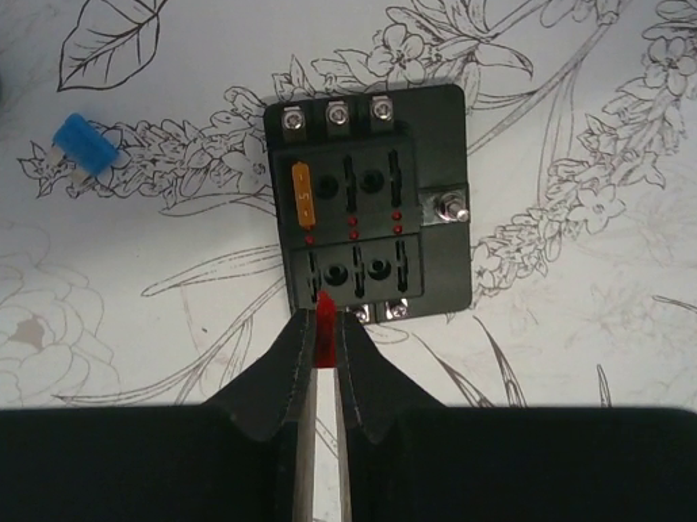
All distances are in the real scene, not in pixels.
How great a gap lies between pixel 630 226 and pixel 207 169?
166mm

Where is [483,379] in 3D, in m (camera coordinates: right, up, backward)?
(0.057, -0.050, -0.226)

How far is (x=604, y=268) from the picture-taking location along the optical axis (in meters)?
0.22

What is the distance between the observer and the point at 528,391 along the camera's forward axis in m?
0.23

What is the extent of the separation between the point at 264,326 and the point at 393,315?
5.0 cm

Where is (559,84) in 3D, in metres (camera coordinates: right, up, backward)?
(0.077, 0.064, -0.194)

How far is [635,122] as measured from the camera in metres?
0.20

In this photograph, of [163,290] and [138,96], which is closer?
[138,96]

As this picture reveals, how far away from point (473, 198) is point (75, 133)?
143 mm

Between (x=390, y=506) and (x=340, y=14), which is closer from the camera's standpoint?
(x=390, y=506)

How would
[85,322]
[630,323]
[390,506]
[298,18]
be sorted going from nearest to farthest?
1. [390,506]
2. [298,18]
3. [85,322]
4. [630,323]

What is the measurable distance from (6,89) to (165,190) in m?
0.06

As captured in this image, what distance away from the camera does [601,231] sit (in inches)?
8.39

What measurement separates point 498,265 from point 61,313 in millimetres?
169

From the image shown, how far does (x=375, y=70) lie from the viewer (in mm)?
184

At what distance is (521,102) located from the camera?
7.63 inches

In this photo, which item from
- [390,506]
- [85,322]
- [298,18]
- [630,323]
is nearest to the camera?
[390,506]

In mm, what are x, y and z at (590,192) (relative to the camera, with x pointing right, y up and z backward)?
(94, 27, -208)

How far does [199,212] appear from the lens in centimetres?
19.0

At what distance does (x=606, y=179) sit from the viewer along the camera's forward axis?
0.21 metres

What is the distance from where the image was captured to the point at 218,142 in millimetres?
184

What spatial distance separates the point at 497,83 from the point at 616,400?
150 millimetres

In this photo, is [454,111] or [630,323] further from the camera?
[630,323]
